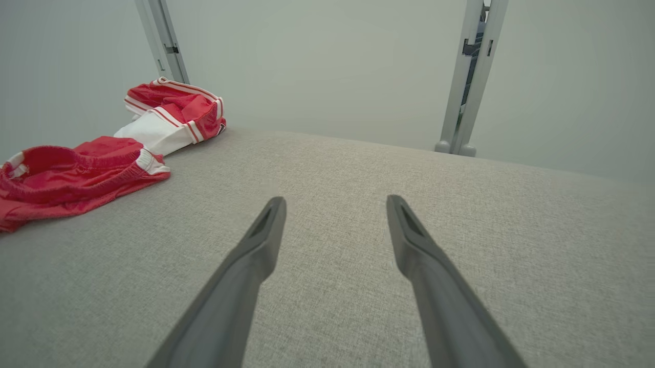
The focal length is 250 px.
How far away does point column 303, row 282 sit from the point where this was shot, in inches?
Looks like 8.0 inches.

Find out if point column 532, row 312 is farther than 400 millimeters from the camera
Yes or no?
No

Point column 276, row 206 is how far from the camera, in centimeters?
Looks like 9.9 centimeters.

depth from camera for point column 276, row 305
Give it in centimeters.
I'd estimate 18.9 centimeters.

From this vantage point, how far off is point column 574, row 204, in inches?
The camera is 10.5 inches from point column 574, row 204.

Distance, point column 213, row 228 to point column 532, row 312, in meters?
Close to 0.281 meters.

